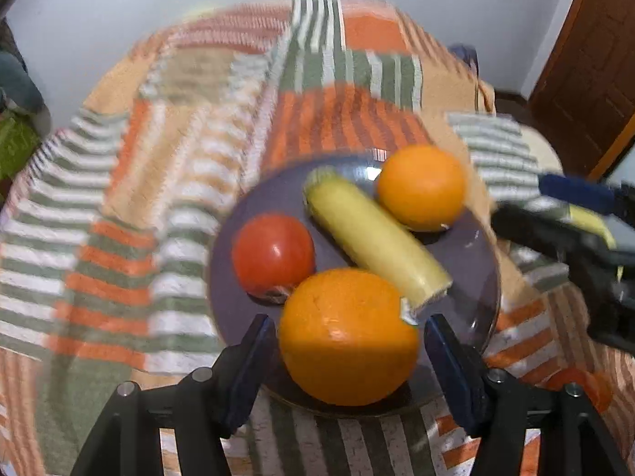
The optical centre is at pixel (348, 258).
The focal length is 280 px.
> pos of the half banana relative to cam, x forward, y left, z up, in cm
(16.3, -1.3, 0.5)
